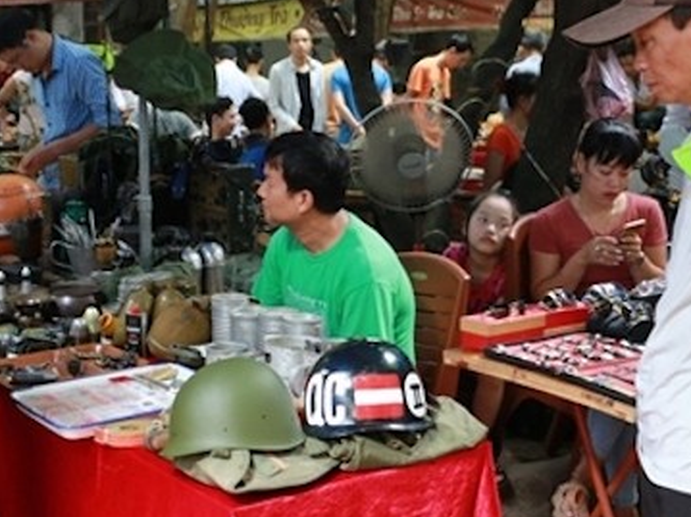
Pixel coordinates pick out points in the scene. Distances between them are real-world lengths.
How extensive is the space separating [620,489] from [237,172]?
2254 mm

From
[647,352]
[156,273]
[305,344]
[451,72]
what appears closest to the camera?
[647,352]

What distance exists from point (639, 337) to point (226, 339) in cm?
130

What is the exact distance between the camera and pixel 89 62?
17.2 ft

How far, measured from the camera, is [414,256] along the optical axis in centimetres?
407

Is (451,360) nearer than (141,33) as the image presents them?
Yes

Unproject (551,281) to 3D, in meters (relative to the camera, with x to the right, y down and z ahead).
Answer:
(0.78, 0.09, 4.20)

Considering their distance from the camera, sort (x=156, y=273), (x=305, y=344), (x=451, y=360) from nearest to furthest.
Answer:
(x=305, y=344) → (x=451, y=360) → (x=156, y=273)

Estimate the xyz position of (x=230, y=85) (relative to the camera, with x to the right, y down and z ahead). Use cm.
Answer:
(-105, -156, 978)

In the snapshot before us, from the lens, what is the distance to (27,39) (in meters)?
5.06

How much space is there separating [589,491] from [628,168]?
46.7 inches

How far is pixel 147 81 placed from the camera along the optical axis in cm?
450

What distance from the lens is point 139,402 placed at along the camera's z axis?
2.70 m

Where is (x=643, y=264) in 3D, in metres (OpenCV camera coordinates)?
(1.10, 0.03, 4.12)

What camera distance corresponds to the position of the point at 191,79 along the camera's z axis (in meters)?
4.51

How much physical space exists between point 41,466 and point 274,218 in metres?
0.96

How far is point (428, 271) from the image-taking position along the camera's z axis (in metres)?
4.02

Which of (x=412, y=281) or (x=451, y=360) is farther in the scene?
(x=412, y=281)

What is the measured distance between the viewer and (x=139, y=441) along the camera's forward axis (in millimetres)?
2390

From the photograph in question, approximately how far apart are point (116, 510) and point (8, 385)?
647 millimetres

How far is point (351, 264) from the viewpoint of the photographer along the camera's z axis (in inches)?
121

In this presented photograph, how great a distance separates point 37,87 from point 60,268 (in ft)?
5.89

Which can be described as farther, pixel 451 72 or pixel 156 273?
pixel 451 72
